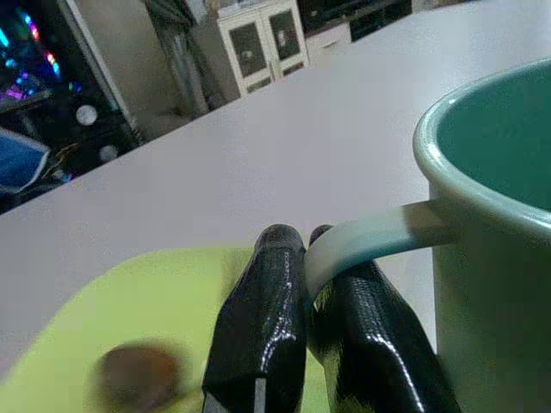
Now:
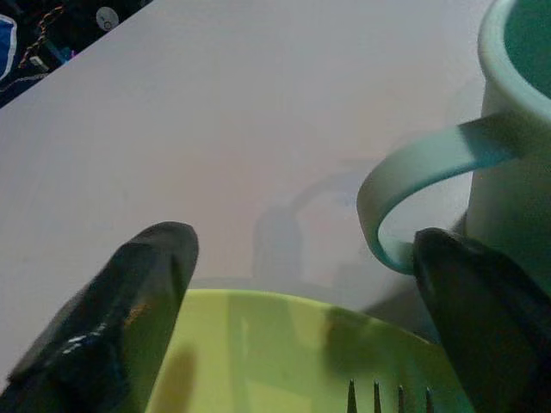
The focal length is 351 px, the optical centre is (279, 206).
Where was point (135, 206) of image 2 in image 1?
[128, 237]
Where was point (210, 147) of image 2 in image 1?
[174, 210]
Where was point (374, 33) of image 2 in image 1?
[266, 161]
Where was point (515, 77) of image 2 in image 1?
moved
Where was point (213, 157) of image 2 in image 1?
[176, 213]
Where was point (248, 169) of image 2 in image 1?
[193, 217]
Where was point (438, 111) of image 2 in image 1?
[283, 190]
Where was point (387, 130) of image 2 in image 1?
[260, 198]
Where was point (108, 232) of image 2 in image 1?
[110, 249]
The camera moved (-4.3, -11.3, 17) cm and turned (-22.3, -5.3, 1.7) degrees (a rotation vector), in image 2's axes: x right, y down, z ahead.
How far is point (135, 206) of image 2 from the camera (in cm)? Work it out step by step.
In image 1: (128, 237)
Lens distortion: small
Corrected for the turn = (128, 237) rotated by (22.3, 5.3, -1.7) degrees = (159, 102)
Shift in y = 102 - 206 = -104 px
Pixels from centre = 102 - 206 = -104 px
Depth = (focal length * move down - pixels from centre * move ahead) / shift = (351 * (-11.3) - (-104) * 17) / (-104) = (-3966.3 - (-1768)) / (-104) = -2198.3 / (-104) = 21.1 cm
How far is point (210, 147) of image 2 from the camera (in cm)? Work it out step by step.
In image 1: (174, 210)
Lens distortion: small
Corrected for the turn = (174, 210) rotated by (22.3, 5.3, -1.7) degrees = (201, 71)
Shift in y = 71 - 147 = -76 px
Pixels from centre = 71 - 206 = -135 px
Depth = (focal length * move down - pixels from centre * move ahead) / shift = (351 * (-11.3) - (-135) * 17) / (-76) = (-3966.3 - (-2295)) / (-76) = -1671.3 / (-76) = 22.0 cm
